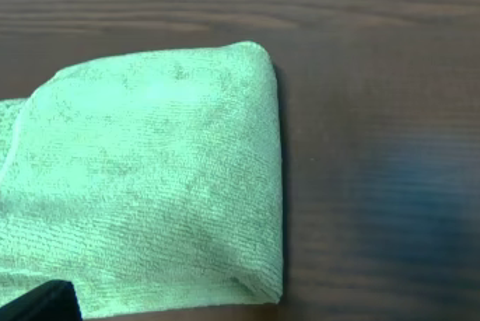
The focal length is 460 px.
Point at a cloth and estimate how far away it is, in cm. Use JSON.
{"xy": [121, 201], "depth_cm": 18.9}
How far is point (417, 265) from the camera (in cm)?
19.9
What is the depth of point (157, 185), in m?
0.19
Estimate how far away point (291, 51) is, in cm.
28.6
